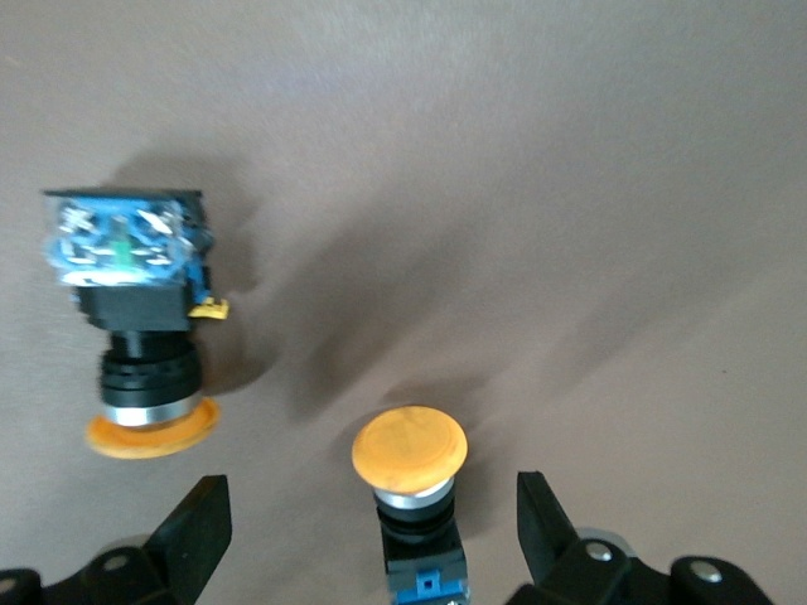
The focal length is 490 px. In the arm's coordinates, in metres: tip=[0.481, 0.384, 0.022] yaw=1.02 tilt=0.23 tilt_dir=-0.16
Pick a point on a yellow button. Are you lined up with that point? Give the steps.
Yellow button: at (410, 460)
Where the gripper would land: (374, 482)
Gap right in the picture ~ 0.012 m
Gap up in the picture ~ 0.011 m
Picture right, in the arm's axes = (cos(yaw), sin(yaw)) = (cos(1.02), sin(1.02)) = (0.523, 0.852)
Picture up, in the arm's axes = (-sin(yaw), cos(yaw)) = (-0.852, 0.523)
Move = gap right * picture right + gap up * picture up = 0.012 * (0.523, 0.852) + 0.011 * (-0.852, 0.523) = (-0.003, 0.016) m
New position = tip + move = (0.481, 0.384) + (-0.003, 0.016) = (0.478, 0.400) m
Length of the move = sqrt((-0.003)**2 + 0.016**2) = 0.016 m
Lined up (within 0.02 m)? 0.016 < 0.02, so yes
